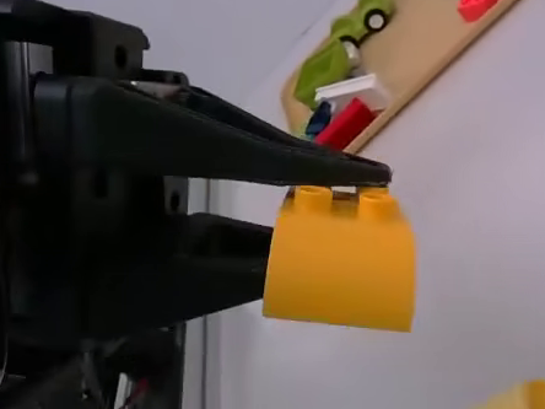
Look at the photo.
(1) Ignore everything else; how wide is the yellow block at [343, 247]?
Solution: Roughly 3.3 cm
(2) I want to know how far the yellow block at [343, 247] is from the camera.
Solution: Roughly 11.0 cm
